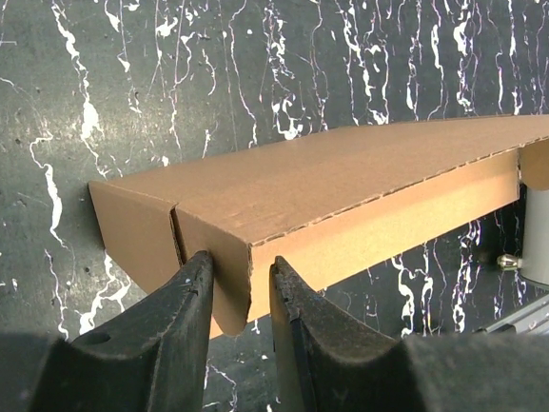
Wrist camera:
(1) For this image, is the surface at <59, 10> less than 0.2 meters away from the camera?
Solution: No.
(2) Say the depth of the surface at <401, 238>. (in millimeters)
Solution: 231 millimeters.
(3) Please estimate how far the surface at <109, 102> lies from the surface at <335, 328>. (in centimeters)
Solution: 29.5 centimeters.
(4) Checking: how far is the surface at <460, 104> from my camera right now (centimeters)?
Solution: 56.5 centimeters.
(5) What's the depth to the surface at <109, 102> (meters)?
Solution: 0.315 meters.
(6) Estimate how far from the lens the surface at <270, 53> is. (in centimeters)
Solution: 39.4 centimeters.
